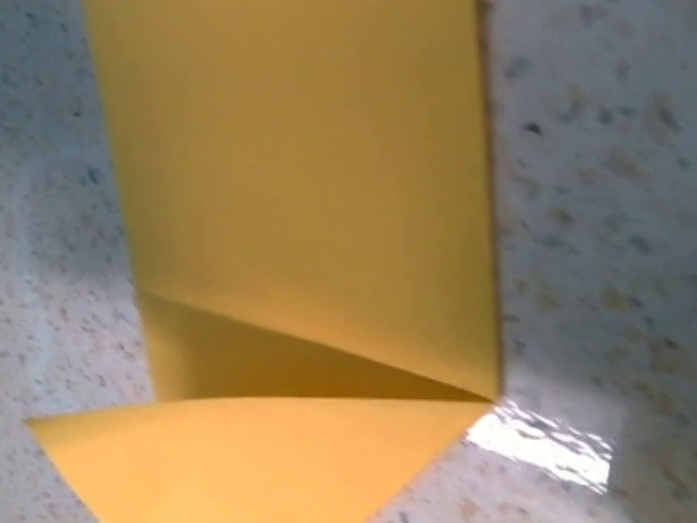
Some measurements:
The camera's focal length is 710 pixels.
Query: Now determine: the paper at (255, 496) or the spot at pixel (585, 480), which is farther from the camera?
Result: The paper at (255, 496)
Query: Can you tell how far the spot at pixel (273, 57) is from the camera? (Unit: millimeters)
Result: 128 millimeters
Query: Range to the spot at pixel (231, 140)? (Unit: millimeters)
Result: 140 millimeters
Query: Ranking the spot at pixel (547, 382) and the spot at pixel (262, 451) by distance from the camera, which comes out farther?
Result: The spot at pixel (262, 451)
Query: Along the viewing direction, how far away is the spot at pixel (345, 393)? (Unit: millimeters)
Result: 132 millimeters
